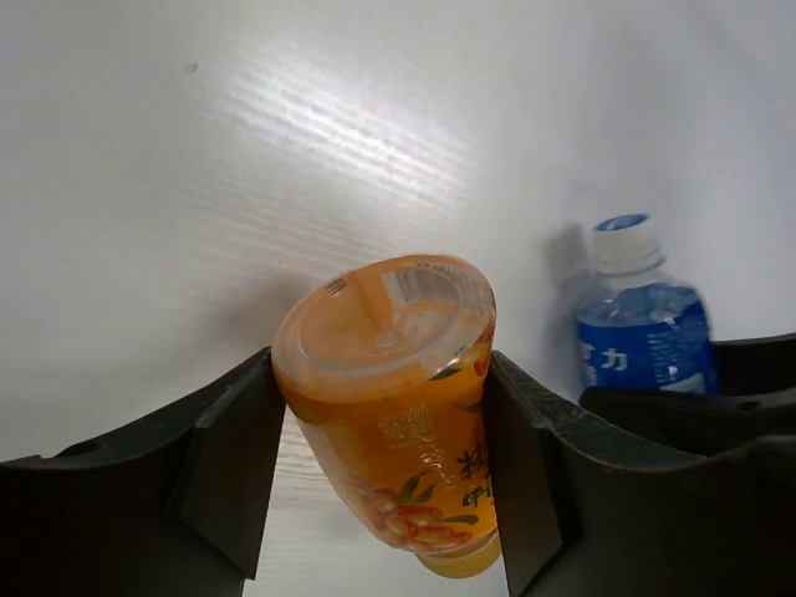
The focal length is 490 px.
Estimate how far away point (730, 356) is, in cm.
26.7
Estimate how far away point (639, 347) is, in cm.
23.6
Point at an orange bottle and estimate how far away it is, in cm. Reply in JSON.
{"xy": [384, 323], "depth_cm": 13.1}
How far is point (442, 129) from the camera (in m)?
0.21
